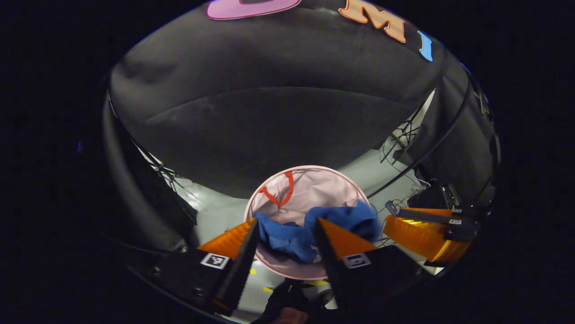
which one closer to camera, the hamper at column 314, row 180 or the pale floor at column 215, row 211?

hamper

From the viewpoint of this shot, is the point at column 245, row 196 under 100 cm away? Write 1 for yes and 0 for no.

1

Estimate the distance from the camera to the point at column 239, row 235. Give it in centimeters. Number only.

10.8

